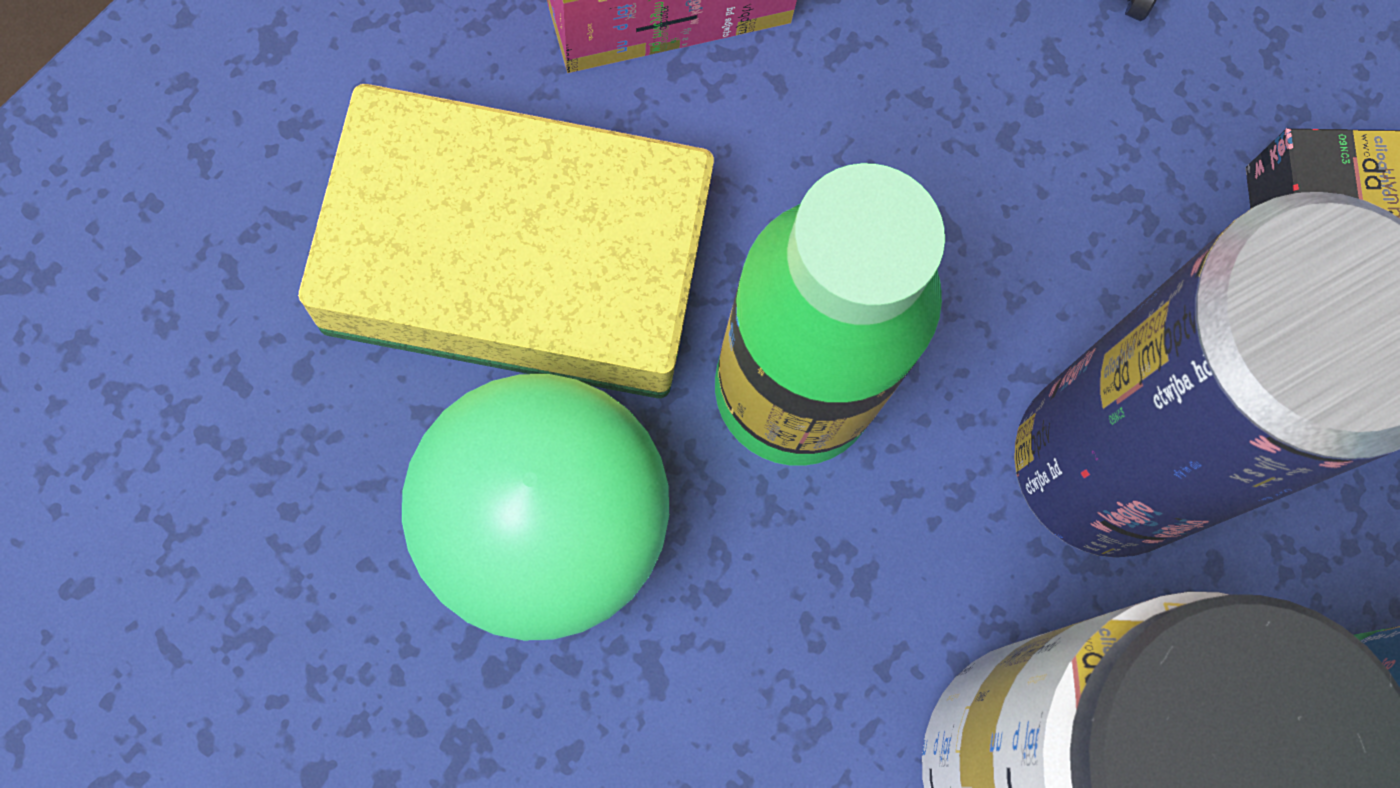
What's the depth of the ball at (x=535, y=507) in this frame? Measure in millimetres. No need to be exact. Digits only. Answer: 317
Which is farther away in this picture, the spot at (x=559, y=481) or the sponge at (x=508, y=240)? Answer: sponge at (x=508, y=240)
camera to the can at (x=1226, y=382) distance pls
Measure in millimetres. No need to be exact. Digits only. Answer: 264
Which object has the greater depth, the spot at (x=751, y=122) or the bottle at (x=830, y=314)? Answer: spot at (x=751, y=122)
Which is nearer to us in this shot, the spot at (x=436, y=527) or the spot at (x=749, y=7)? Answer: spot at (x=436, y=527)
What is the distance between the camera and the spot at (x=449, y=574)? Measure in millimetres. No need to be exact. Digits only. Answer: 325
Where along the depth axis is the spot at (x=1068, y=535), counting from the camera? Measure in millimetres. No need to be exact. Digits only. Answer: 378
